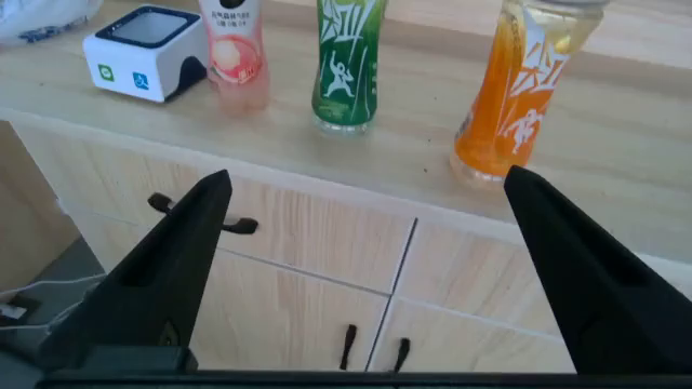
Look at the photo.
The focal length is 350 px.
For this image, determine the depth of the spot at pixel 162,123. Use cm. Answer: Relative to the camera, the spot at pixel 162,123 sits at a depth of 37.1 cm.
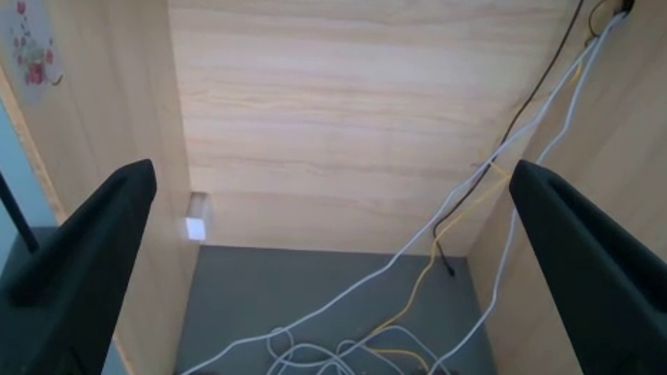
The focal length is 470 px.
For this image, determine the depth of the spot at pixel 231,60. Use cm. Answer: Relative to the camera, the spot at pixel 231,60 sits at a depth of 90.2 cm.
